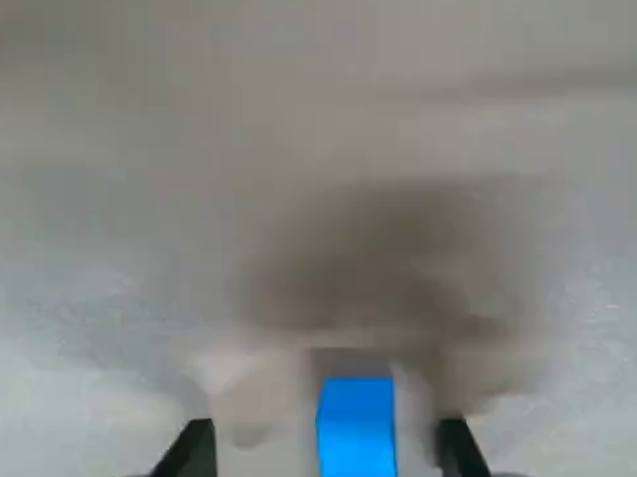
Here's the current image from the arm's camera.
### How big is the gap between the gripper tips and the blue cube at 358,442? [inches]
It measures 1.5 inches.

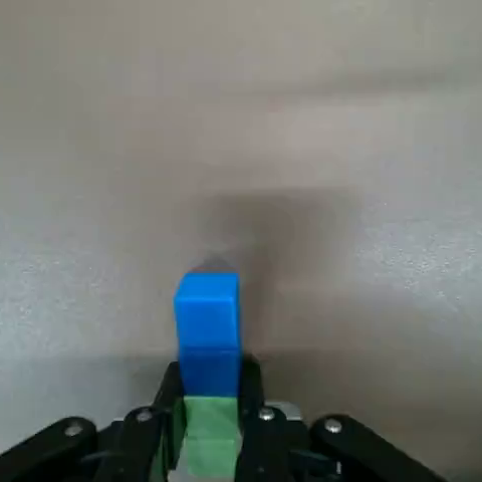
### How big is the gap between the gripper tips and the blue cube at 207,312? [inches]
It measures 1.8 inches.

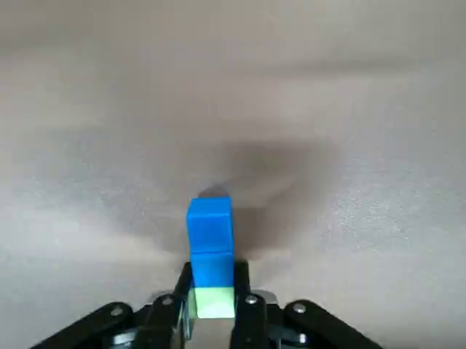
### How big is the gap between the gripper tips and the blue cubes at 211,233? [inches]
It measures 1.7 inches.

